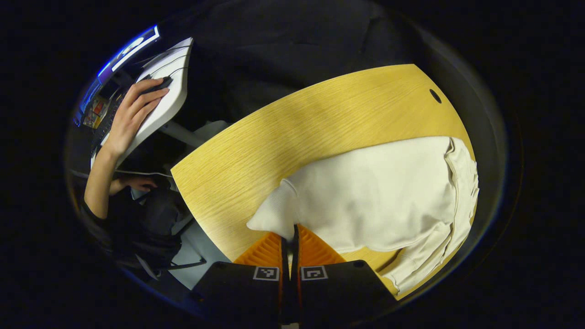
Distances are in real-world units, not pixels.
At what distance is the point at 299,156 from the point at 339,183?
55mm

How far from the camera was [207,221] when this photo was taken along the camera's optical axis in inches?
5.55

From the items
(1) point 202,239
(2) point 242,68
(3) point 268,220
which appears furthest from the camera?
(1) point 202,239

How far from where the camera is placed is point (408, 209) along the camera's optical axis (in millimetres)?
144

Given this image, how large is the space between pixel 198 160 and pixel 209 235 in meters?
0.104

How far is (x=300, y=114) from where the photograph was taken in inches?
6.34

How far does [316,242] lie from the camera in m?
0.104

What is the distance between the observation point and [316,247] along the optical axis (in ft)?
0.321

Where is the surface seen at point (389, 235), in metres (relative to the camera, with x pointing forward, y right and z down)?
(0.138, 0.127, 0.100)

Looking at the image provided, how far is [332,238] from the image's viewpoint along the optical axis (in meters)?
0.140

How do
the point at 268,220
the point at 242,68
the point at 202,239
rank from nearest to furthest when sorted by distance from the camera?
1. the point at 268,220
2. the point at 242,68
3. the point at 202,239

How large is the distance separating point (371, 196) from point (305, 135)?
111mm

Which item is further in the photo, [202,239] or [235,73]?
[202,239]

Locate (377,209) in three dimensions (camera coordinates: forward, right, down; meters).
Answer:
(0.147, 0.102, 0.057)

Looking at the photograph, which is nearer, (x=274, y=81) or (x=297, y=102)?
(x=297, y=102)

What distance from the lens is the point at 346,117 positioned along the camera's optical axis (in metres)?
0.164

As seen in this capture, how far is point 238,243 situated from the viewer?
14.1cm

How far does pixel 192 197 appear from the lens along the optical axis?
14.3 cm

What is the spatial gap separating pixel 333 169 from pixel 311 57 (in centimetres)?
61.4

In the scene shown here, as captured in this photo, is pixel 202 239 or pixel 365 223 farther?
pixel 202 239

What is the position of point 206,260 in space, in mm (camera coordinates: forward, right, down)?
(805, -700, 864)

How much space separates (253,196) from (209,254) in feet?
3.829

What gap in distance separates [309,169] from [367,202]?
82mm
